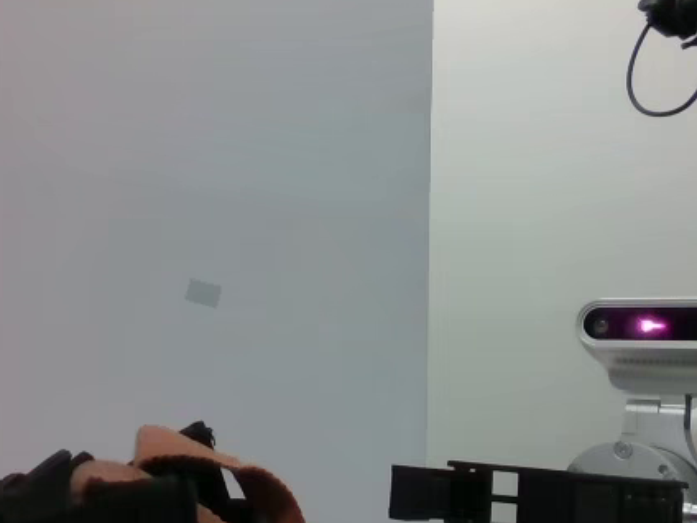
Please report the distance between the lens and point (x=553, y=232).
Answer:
~196 cm
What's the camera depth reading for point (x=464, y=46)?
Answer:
~200 cm
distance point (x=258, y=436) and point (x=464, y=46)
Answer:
~136 cm
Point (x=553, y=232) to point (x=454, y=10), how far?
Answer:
~48 cm
